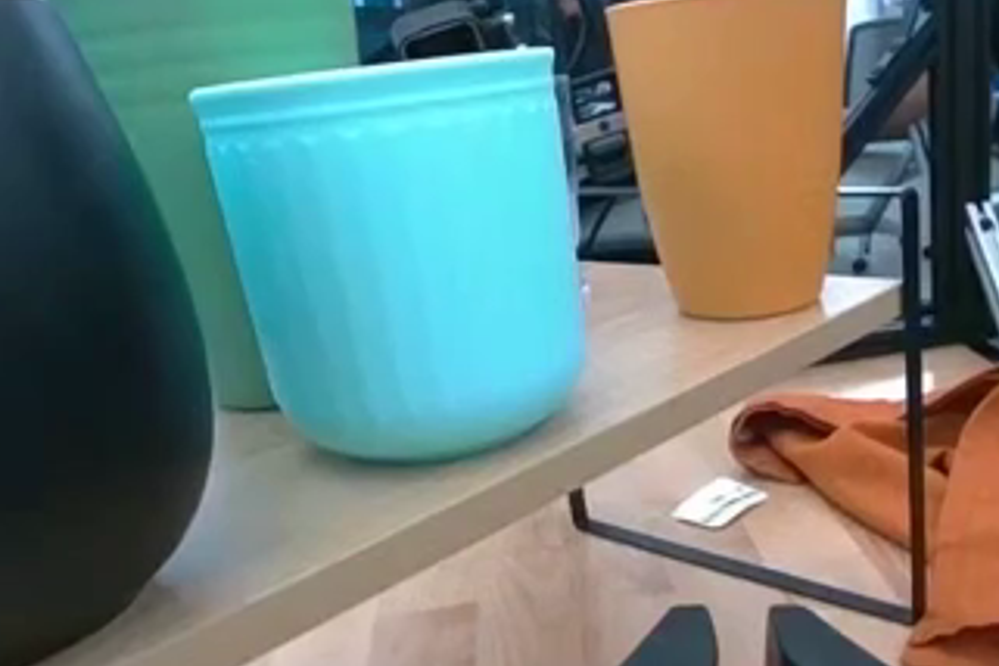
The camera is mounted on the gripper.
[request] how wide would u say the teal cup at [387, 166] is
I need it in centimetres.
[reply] I'd say 7.7 cm.
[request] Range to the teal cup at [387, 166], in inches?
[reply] It's roughly 8.5 in from the lens.
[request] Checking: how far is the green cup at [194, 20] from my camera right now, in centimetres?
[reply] It's about 25.7 cm away.
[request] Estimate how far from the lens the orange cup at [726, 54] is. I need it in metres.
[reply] The orange cup at [726, 54] sits about 0.310 m away.
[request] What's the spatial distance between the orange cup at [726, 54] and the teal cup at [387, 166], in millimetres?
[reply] It comes to 140 mm.
